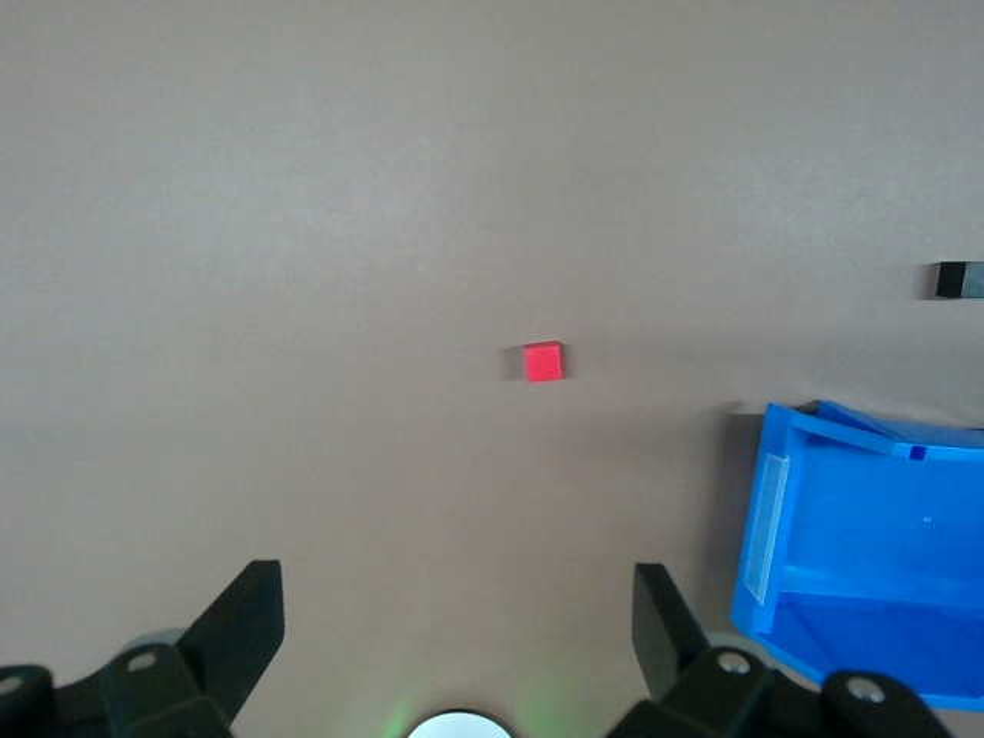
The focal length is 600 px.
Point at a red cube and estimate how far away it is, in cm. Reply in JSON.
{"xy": [541, 357], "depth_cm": 60.9}
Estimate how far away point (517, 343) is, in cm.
62.8
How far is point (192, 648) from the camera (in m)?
0.114
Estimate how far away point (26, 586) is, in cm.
70.2
